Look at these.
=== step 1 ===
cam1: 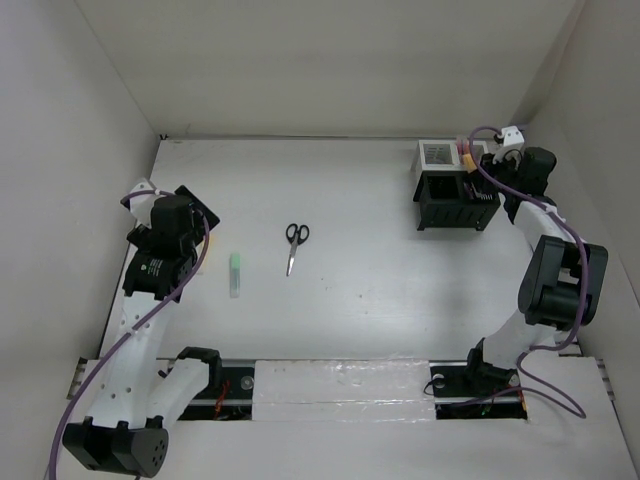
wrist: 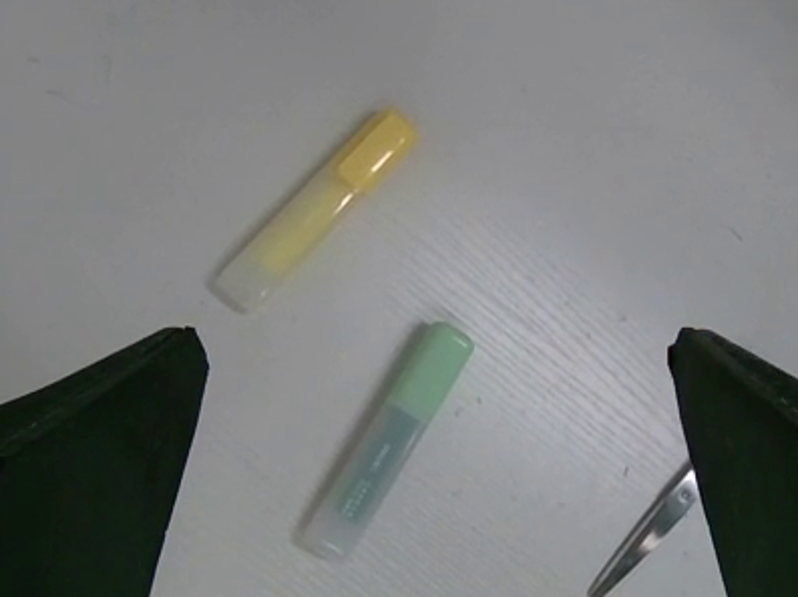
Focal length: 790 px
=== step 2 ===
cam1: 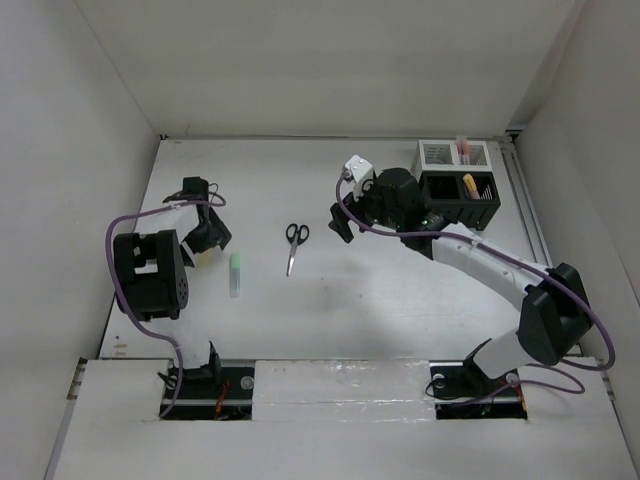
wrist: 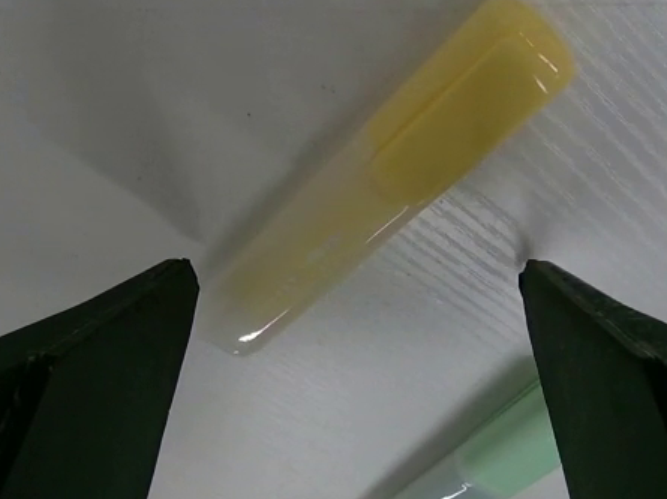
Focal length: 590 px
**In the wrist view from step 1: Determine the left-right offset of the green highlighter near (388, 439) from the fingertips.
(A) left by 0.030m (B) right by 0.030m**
A

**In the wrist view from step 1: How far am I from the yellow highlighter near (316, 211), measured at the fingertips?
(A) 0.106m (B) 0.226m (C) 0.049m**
B

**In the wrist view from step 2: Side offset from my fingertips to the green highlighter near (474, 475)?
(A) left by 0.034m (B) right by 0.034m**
B

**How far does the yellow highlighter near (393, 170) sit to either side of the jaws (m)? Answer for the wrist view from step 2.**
right by 0.009m

